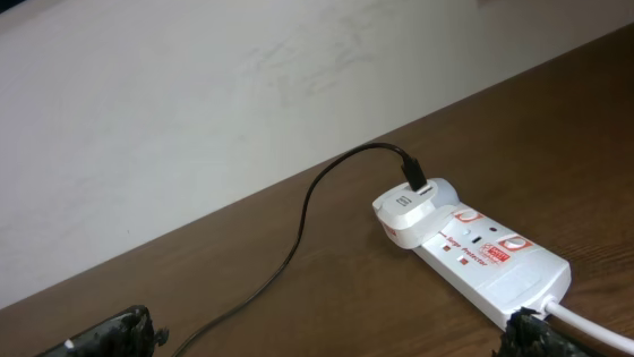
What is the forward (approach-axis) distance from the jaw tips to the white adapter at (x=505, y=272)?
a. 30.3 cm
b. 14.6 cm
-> b
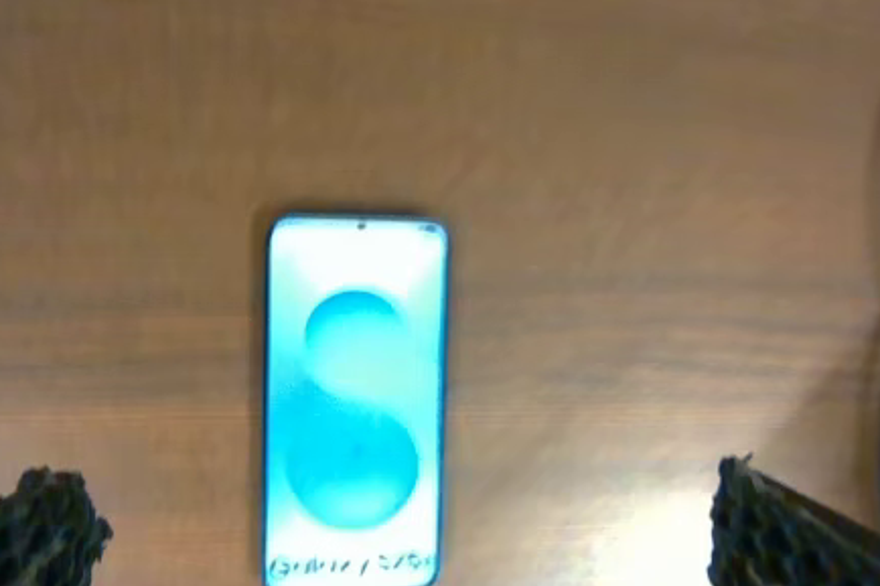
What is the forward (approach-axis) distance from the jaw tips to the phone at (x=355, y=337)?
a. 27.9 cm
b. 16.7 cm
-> b
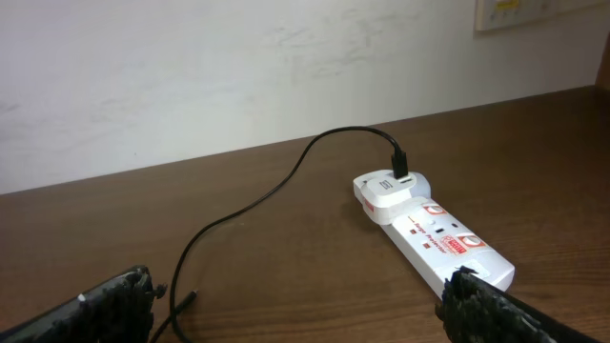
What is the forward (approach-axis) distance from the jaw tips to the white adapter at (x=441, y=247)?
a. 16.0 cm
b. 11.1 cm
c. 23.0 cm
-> a
